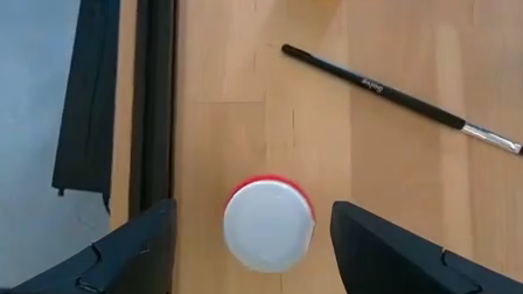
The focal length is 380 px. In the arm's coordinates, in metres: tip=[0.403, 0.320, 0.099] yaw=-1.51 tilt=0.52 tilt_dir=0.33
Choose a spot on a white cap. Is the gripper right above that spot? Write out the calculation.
White cap: pixel (267, 223)
Going straight down, the gripper lands at: (253, 216)
Gap right in the image ~ 0.004 m
Gap up in the image ~ -0.001 m
Image right, in the arm's axes = (cos(yaw), sin(yaw)) = (cos(-1.51), sin(-1.51)) = (0.061, -0.998)
Image up, in the arm's axes = (-sin(yaw), cos(yaw)) = (0.998, 0.061)
Move = gap right * image right + gap up * image up = 0.004 * (0.061, -0.998) + (-0.001) * (0.998, 0.061) = (-0.001, -0.004) m
Target = tip + move = (0.403, 0.320) + (-0.001, -0.004) = (0.402, 0.316) m
Length of the move = sqrt((-0.001)**2 + (-0.004)**2) = 0.004 m
Lined up (within 0.02 m)? 0.004 < 0.02, so yes
